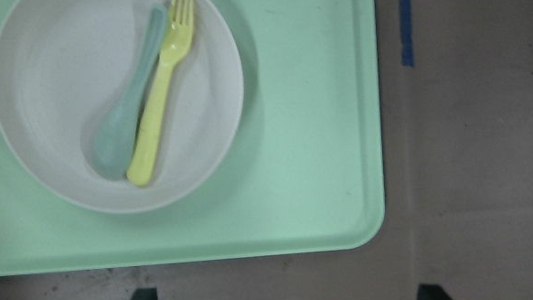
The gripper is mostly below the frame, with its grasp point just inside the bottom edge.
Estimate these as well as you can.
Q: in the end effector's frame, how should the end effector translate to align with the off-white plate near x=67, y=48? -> Left by 6.6 inches, then up by 4.5 inches.
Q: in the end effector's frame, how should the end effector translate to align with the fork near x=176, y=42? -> Left by 2.9 inches, then up by 4.7 inches.
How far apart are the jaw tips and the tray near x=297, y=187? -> About 8.4 inches.
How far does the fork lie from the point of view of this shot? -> About 13.5 inches.
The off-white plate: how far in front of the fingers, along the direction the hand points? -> About 8.1 inches.
